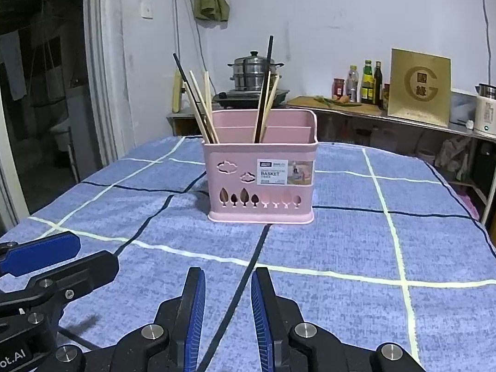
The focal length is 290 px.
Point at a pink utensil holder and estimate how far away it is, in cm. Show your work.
Location: (241, 196)
Opposite edges: (205, 165), (313, 166)
Apparent size = √((313 − 205)² + (166 − 165)²) = 108 px
Real size ≈ 13.7 cm
Distance = focal length × real size ÷ apparent size = 290 × 13.7 ÷ 108 = 36.8 cm
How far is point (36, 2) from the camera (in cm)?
189.7
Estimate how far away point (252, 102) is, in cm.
131.5
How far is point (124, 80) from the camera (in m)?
1.194
